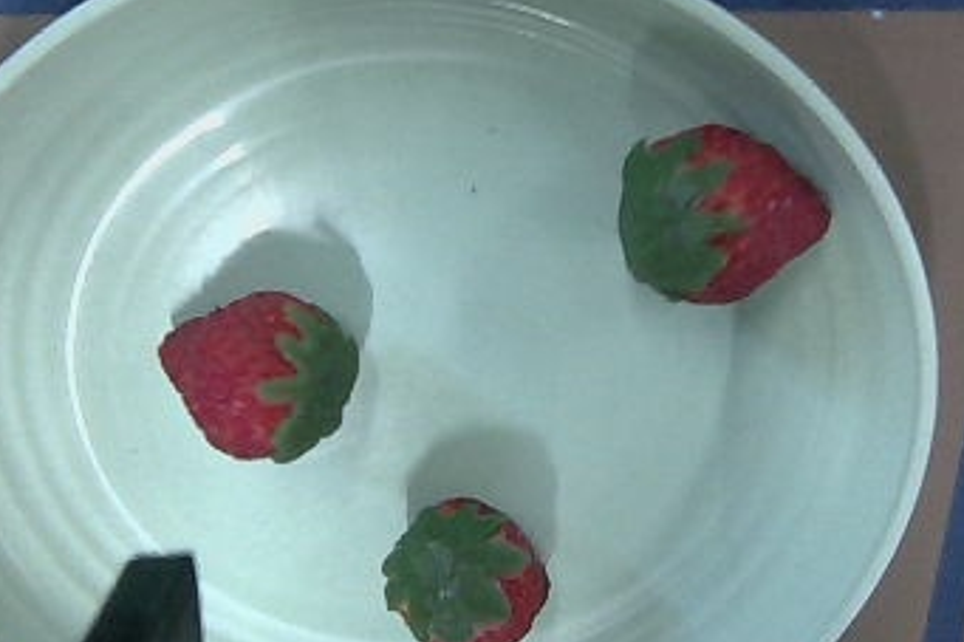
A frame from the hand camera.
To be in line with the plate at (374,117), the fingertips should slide 3.6 centimeters left.
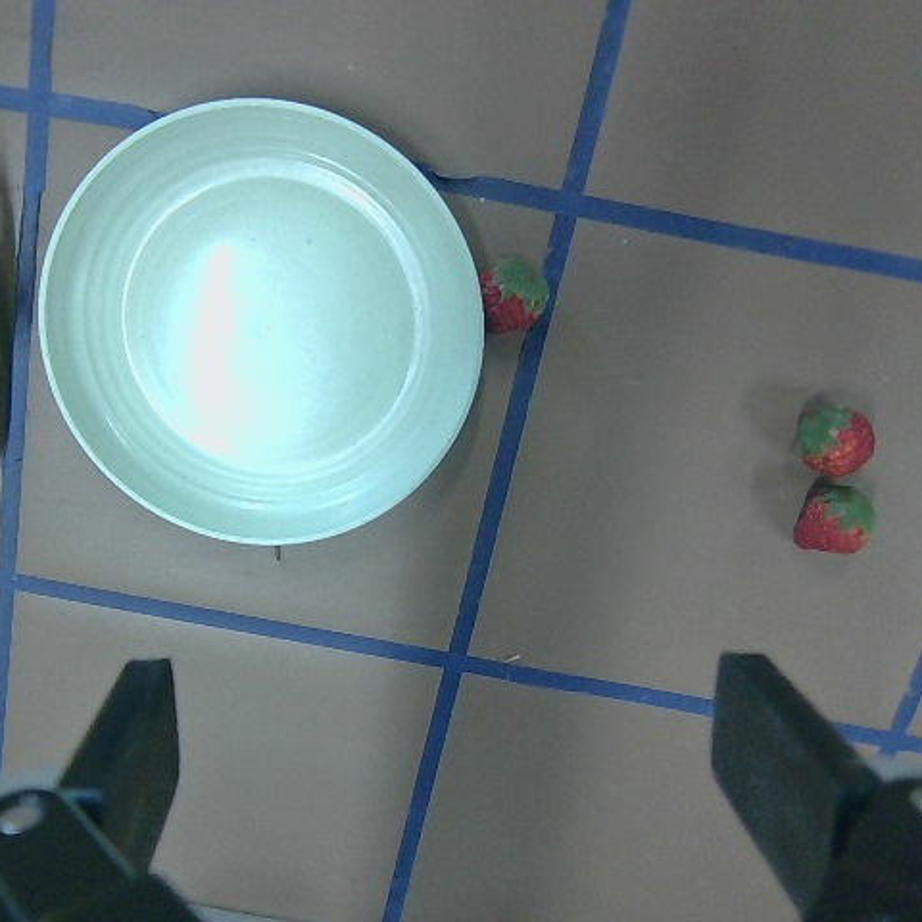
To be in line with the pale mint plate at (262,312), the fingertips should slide 7.0 centimeters left.
